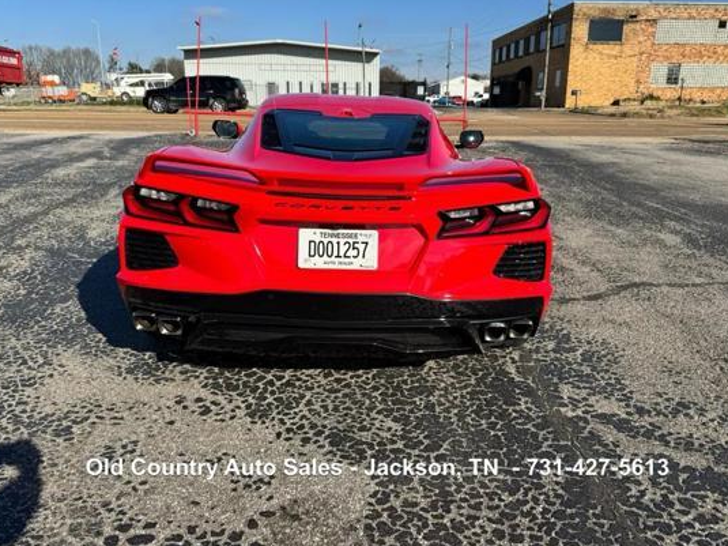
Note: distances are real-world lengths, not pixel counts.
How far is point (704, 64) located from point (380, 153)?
5839 cm

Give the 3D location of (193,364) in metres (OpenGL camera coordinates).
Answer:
(-0.86, -0.46, -2.97)

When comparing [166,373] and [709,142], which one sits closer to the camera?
[166,373]

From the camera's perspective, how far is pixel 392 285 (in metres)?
2.35

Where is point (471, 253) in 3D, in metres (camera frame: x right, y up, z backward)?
(0.45, 0.08, -2.42)

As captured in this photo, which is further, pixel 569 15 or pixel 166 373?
pixel 569 15

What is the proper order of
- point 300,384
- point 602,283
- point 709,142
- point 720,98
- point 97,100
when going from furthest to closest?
point 97,100 → point 720,98 → point 709,142 → point 602,283 → point 300,384

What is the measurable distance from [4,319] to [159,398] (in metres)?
1.49

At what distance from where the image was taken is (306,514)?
1.95m

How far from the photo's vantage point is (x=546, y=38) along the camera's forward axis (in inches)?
2237

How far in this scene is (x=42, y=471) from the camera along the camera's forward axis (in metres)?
2.14

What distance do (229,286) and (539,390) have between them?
1.52 meters

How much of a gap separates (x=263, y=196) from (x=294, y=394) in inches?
36.6

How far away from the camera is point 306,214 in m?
2.35

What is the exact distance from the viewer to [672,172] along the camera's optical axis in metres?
9.80

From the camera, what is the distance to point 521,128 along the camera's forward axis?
2062 centimetres

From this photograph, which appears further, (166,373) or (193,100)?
(193,100)

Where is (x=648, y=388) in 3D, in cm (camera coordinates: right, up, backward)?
(138, -56, -281)

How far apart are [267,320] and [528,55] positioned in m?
70.1

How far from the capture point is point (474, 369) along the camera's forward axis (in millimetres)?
2988

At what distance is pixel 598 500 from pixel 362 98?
9.51 feet

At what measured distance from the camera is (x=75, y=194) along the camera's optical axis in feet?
23.2

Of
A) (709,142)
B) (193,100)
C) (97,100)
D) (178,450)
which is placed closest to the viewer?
(178,450)
